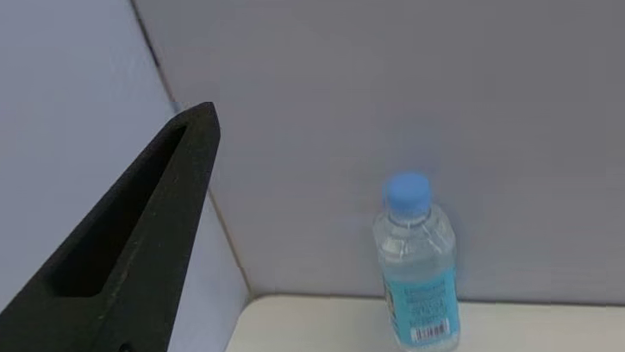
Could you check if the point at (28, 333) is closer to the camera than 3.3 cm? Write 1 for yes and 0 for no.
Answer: 0
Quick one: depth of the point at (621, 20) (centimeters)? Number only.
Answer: 31.2
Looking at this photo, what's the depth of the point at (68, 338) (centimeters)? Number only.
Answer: 7.2
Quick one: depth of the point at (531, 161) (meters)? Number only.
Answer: 0.395
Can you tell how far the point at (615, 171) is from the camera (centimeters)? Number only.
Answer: 38.2
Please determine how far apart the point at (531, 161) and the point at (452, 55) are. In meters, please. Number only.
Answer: 0.106
